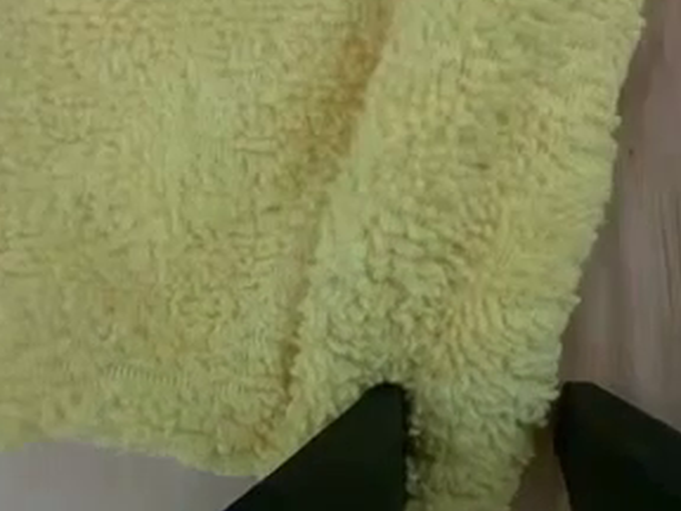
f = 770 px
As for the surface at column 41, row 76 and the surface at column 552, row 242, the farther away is the surface at column 41, row 76.
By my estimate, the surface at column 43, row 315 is 11.6 cm from the camera.
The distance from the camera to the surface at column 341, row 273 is 10.5 cm.
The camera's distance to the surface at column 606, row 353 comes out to 10.1 cm.
